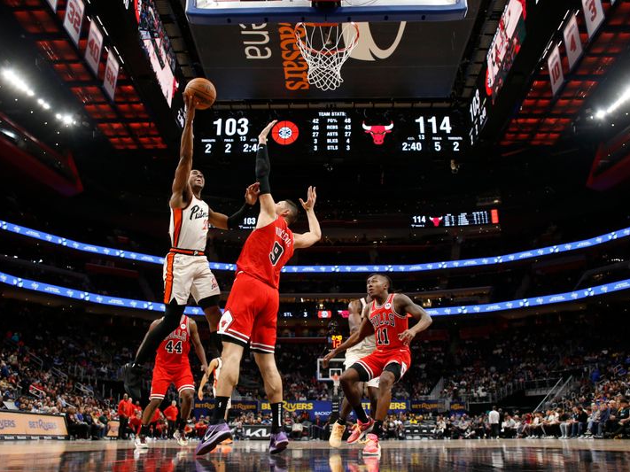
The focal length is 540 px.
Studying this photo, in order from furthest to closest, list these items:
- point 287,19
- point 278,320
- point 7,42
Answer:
1. point 278,320
2. point 7,42
3. point 287,19

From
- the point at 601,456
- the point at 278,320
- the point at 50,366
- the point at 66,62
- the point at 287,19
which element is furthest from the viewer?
the point at 278,320

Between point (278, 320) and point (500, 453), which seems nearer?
point (500, 453)

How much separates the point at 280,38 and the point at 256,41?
811 mm

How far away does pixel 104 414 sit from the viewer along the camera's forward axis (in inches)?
771

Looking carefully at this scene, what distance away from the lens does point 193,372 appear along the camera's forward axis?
30908mm

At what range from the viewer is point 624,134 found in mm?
27430

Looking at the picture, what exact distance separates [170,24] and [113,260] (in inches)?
738

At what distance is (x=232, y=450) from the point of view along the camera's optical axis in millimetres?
6226

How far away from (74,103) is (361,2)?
20419 mm

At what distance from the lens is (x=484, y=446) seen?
23.6 ft

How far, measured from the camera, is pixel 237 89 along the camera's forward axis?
19812mm

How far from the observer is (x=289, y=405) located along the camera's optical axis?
88.5 feet

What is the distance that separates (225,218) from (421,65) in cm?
1483

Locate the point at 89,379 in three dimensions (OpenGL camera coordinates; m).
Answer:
(-10.96, -6.99, -26.63)

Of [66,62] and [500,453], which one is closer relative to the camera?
[500,453]

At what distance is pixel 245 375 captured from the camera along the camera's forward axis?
32.6 meters

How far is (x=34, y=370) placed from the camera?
23.3 m

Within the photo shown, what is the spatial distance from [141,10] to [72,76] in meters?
3.76

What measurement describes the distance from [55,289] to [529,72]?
24695 millimetres

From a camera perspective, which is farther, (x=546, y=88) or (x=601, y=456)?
(x=546, y=88)

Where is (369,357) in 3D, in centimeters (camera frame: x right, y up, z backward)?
(63, -141, -631)

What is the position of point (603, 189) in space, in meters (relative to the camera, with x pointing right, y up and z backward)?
(16.81, 2.68, -31.34)
